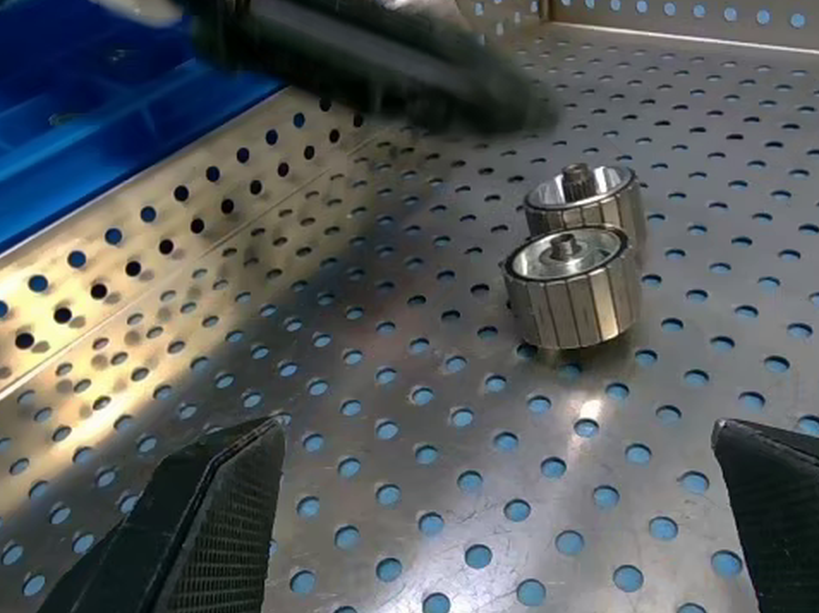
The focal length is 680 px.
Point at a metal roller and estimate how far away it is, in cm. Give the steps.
Position in the image: (572, 282)
Opposite edges: (509, 297), (640, 279)
Size in the image = √((640 - 509)² + (297 - 279)²) = 132 px
Physical size ≈ 3.5 cm
Depth = focal length · physical size / size in the image = 680 · 3.5 / 132 = 18.0 cm
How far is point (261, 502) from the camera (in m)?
0.09
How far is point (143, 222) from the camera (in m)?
0.24
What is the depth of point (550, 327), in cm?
18.4
